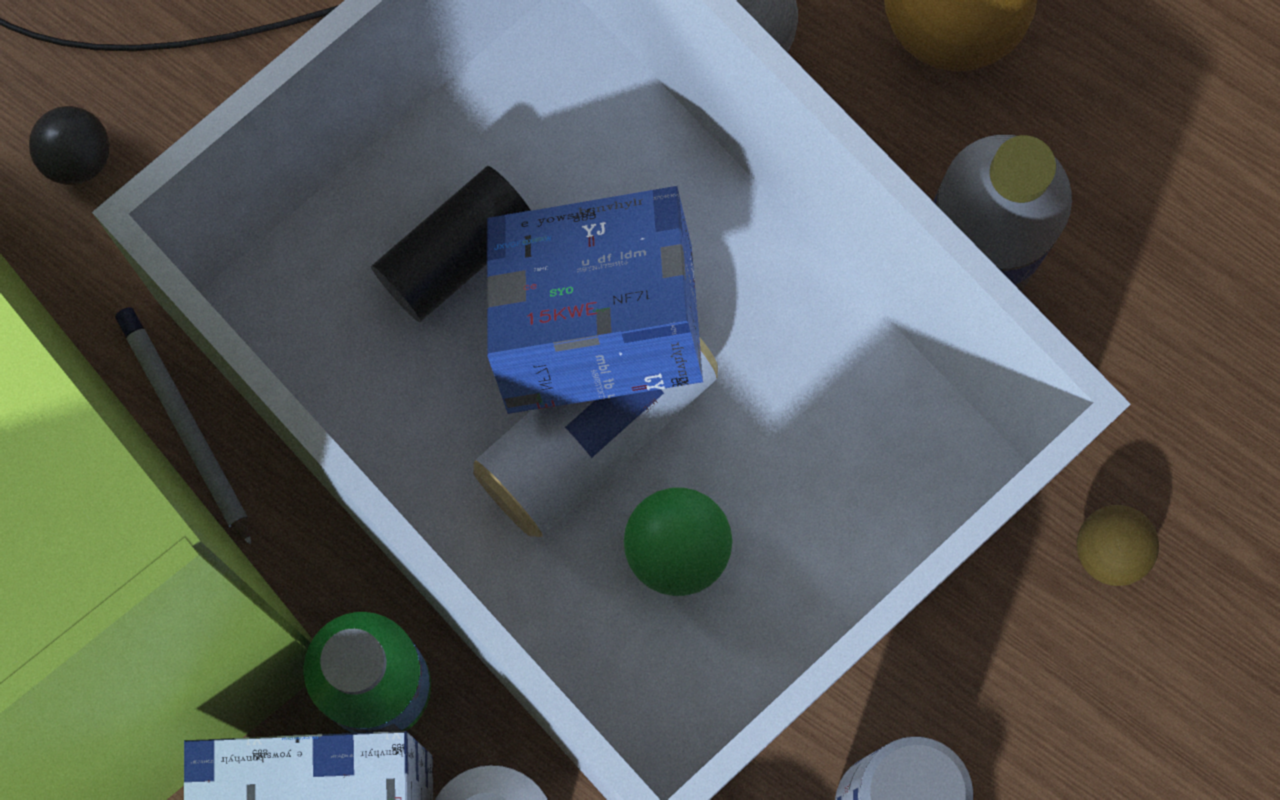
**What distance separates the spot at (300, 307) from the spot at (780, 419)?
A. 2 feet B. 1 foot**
B

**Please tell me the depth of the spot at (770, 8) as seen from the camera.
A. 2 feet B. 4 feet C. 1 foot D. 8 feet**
B

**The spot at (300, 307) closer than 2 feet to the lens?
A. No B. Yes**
A

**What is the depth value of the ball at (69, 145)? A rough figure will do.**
4 feet

